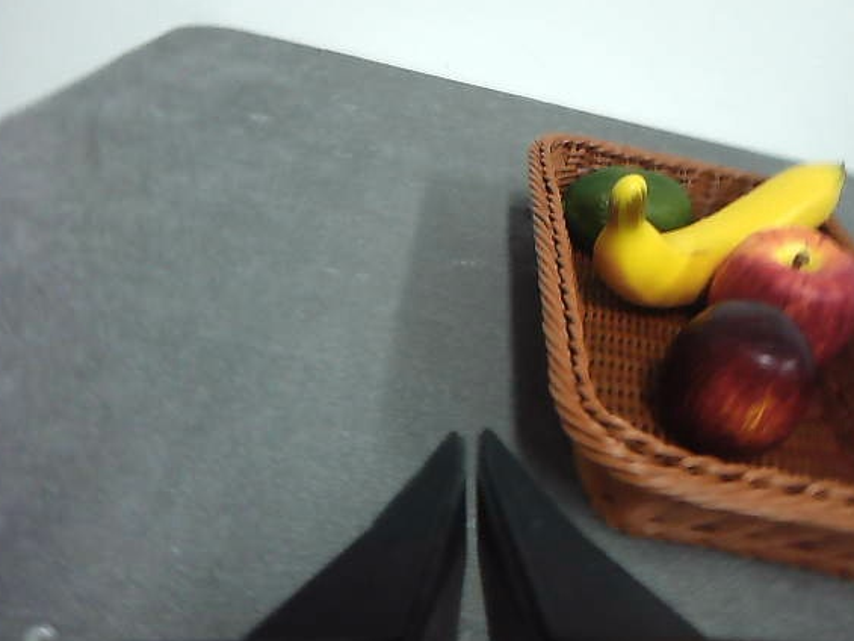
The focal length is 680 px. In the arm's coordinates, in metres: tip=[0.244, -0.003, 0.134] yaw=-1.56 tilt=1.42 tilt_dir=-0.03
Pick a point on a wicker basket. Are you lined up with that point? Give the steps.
Wicker basket: pixel (845, 501)
Where the gripper would land if lowered straight down: below the image
Error right in the image ~ 0.135 m
Error up in the image ~ 0.066 m
Image right, in the arm's axes = (cos(yaw), sin(yaw)) = (cos(-1.56), sin(-1.56)) = (0.011, -1.000)
Image up, in the arm's axes = (-sin(yaw), cos(yaw)) = (1.000, 0.011)
Move = error right * image right + error up * image up = 0.135 * (0.011, -1.000) + 0.066 * (1.000, 0.011) = (0.067, -0.134) m
New position = tip + move = (0.244, -0.003) + (0.067, -0.134) = (0.311, -0.137) m
Length of the move = sqrt(0.067**2 + (-0.134)**2) = 0.150 m
Lined up (within 0.02 m)? 0.150 >= 0.02, so no
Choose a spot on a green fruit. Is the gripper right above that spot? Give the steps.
Green fruit: pixel (587, 195)
Where the gripper would land if lowered straight down: below the image
Error right in the image ~ 0.082 m
Error up in the image ~ 0.290 m
Image right, in the arm's axes = (cos(yaw), sin(yaw)) = (cos(-1.56), sin(-1.56)) = (0.011, -1.000)
Image up, in the arm's axes = (-sin(yaw), cos(yaw)) = (1.000, 0.011)
Move = error right * image right + error up * image up = 0.082 * (0.011, -1.000) + 0.290 * (1.000, 0.011) = (0.291, -0.079) m
New position = tip + move = (0.244, -0.003) + (0.291, -0.079) = (0.535, -0.082) m
Length of the move = sqrt(0.291**2 + (-0.079)**2) = 0.302 m
Lined up (within 0.02 m)? 0.302 >= 0.02, so no
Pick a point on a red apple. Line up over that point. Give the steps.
Red apple: pixel (795, 269)
Where the gripper would land if lowered straight down: below the image
Error right in the image ~ 0.166 m
Error up in the image ~ 0.198 m
Image right, in the arm's axes = (cos(yaw), sin(yaw)) = (cos(-1.56), sin(-1.56)) = (0.011, -1.000)
Image up, in the arm's axes = (-sin(yaw), cos(yaw)) = (1.000, 0.011)
Move = error right * image right + error up * image up = 0.166 * (0.011, -1.000) + 0.198 * (1.000, 0.011) = (0.200, -0.164) m
New position = tip + move = (0.244, -0.003) + (0.200, -0.164) = (0.444, -0.167) m
Length of the move = sqrt(0.200**2 + (-0.164)**2) = 0.259 m
Already lined up (within 0.02 m)? 0.259 >= 0.02, so no
